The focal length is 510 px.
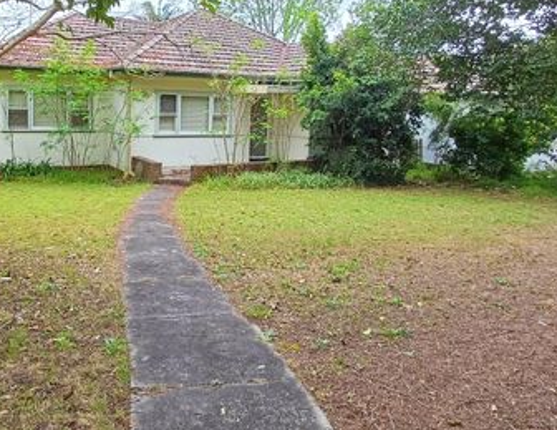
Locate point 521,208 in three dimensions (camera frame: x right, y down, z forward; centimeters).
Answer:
(486, -22, 1130)

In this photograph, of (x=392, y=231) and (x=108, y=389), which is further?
(x=392, y=231)

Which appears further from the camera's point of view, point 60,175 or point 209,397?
point 60,175

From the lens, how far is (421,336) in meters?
4.23

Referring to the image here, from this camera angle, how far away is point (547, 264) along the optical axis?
21.9 feet

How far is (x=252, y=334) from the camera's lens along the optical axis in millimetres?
4085

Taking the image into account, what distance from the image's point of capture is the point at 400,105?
45.7ft

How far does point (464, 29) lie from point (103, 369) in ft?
41.8

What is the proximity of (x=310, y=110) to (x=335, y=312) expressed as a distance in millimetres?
10458

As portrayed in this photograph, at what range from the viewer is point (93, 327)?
4.01 meters

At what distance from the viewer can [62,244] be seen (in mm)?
6466

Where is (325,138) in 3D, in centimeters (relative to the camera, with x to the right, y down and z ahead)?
(130, -223, 1474)

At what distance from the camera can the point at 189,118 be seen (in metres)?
14.5

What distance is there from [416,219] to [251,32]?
1128 centimetres

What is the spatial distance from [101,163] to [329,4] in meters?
18.9

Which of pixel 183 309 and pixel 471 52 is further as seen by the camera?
pixel 471 52

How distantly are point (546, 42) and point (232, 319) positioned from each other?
12323 mm

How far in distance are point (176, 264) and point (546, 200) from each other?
9.90 metres

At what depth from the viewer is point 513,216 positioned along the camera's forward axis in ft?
33.6

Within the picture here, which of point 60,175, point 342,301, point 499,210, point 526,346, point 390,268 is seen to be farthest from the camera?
point 60,175

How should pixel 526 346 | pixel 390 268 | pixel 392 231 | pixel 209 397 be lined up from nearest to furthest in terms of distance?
pixel 209 397, pixel 526 346, pixel 390 268, pixel 392 231

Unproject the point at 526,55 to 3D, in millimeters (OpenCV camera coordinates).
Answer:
(6068, -4019, 13210)

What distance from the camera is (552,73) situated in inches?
528
